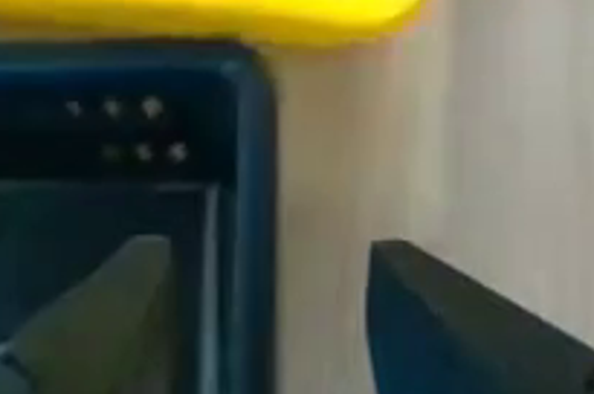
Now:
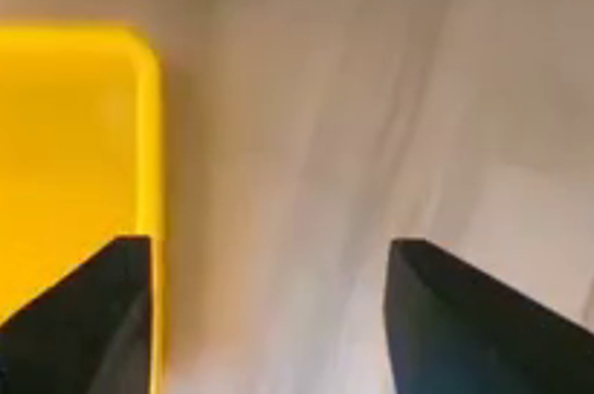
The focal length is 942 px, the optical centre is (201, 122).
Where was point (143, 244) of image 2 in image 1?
on the gripper
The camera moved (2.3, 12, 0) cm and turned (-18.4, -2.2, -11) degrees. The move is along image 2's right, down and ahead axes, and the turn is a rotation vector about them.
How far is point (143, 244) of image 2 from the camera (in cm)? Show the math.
In image 1: it moves with the camera, so can't triangulate
Estimated depth: about 10.3 cm
